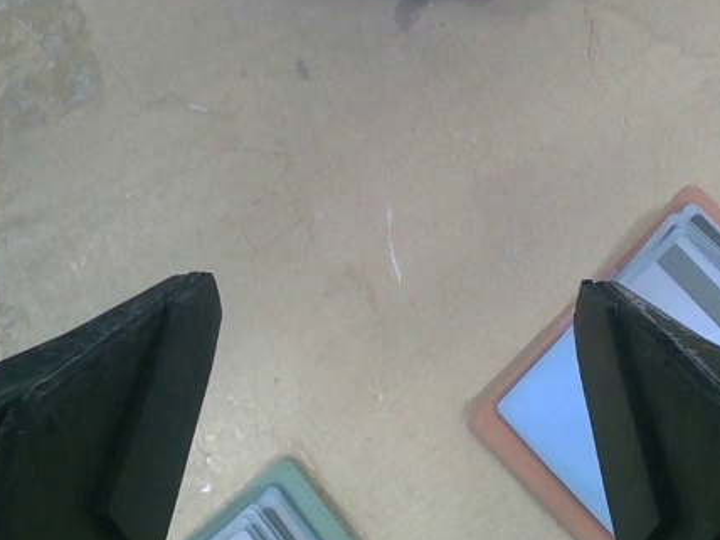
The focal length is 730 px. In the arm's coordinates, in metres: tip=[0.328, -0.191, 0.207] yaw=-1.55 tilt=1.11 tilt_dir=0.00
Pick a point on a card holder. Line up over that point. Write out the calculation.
Card holder: at (542, 412)
Where the gripper would land: (396, 338)
Gap right in the image ≈ 0.065 m
Gap up in the image ≈ -0.032 m
Image right, in the arm's axes = (cos(yaw), sin(yaw)) = (cos(-1.55), sin(-1.55)) = (0.021, -1.000)
Image up, in the arm's axes = (-sin(yaw), cos(yaw)) = (1.000, 0.021)
Move = gap right × image right + gap up × image up = 0.065 × (0.021, -1.000) + (-0.032) × (1.000, 0.021) = (-0.031, -0.066) m
Target = tip + move = (0.328, -0.191) + (-0.031, -0.066) = (0.297, -0.257) m
Distance to move = √((-0.031)² + (-0.066)²) = 0.073 m
Lined up before the move (within 0.02 m)? 0.073 ≥ 0.02, so no
